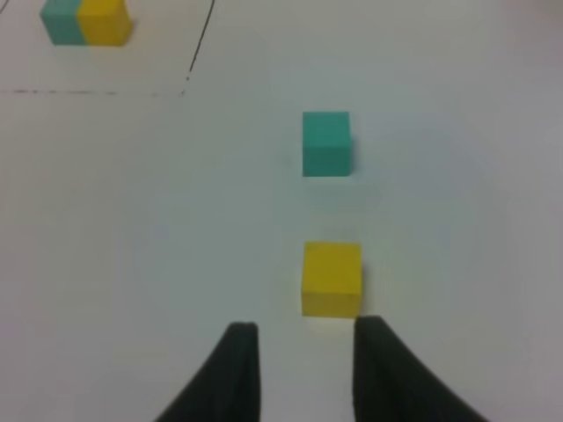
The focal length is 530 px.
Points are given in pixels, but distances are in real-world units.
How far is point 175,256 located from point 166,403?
0.108 metres

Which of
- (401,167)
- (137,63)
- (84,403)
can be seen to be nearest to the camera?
(84,403)

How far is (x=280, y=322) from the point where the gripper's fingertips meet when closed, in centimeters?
24.0

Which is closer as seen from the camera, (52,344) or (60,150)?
(52,344)

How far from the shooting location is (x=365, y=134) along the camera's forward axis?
0.463m

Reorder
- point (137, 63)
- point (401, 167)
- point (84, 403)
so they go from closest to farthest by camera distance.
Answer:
point (84, 403) < point (401, 167) < point (137, 63)

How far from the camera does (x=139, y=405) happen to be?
325mm

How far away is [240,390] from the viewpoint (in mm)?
88

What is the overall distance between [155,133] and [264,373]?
244 mm

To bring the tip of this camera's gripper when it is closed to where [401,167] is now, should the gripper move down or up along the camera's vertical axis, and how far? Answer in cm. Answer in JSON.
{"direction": "up", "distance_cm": 6.9}

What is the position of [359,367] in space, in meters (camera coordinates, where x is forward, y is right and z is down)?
(0.108, 0.016, 0.031)

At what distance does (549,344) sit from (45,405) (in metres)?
0.316

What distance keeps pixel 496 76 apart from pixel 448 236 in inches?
7.90

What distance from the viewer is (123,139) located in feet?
1.543

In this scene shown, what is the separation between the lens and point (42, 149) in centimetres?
46.6

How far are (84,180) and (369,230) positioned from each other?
236mm

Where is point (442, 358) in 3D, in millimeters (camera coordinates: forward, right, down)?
(337, 102, 91)

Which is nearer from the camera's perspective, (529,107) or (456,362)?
(456,362)

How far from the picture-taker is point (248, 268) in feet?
1.256

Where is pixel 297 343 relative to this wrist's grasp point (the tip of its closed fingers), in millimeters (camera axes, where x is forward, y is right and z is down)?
(226, 7, 53)

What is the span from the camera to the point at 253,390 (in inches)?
4.09

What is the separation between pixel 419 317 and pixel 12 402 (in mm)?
262

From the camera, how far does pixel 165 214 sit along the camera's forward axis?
1.368ft

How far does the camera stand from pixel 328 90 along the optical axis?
1.643 ft

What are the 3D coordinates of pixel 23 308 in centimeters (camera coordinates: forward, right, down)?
(37.0, -17.7, 6.5)

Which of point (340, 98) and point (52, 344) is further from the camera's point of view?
point (340, 98)

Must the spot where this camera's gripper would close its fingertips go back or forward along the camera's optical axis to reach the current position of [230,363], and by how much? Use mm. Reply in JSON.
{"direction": "back", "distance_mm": 24}
